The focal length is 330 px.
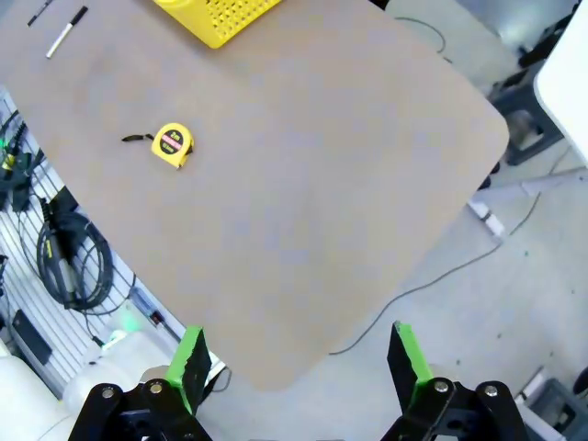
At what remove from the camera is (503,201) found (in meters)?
1.362

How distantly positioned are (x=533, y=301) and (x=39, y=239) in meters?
1.965

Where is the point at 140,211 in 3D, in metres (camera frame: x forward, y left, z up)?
(0.486, 0.241, 0.026)

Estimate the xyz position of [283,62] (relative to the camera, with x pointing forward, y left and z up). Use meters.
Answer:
(0.478, 0.016, 0.259)

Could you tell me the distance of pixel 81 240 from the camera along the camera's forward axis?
2.070 ft

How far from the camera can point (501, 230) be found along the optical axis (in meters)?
1.340

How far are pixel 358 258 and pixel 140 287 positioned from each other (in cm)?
44.6

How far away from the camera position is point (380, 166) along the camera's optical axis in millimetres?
470

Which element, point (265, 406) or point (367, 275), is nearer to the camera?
point (367, 275)

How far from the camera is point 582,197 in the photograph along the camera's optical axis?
1327mm

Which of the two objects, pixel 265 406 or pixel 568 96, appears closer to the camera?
pixel 568 96

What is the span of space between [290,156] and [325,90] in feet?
0.384

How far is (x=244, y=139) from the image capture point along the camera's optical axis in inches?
18.86

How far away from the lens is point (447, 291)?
4.500 feet

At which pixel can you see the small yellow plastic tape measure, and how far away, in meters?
(171,145), 0.464 meters

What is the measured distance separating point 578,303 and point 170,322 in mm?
1953

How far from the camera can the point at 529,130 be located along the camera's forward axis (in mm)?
1333

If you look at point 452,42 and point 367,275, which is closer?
point 367,275
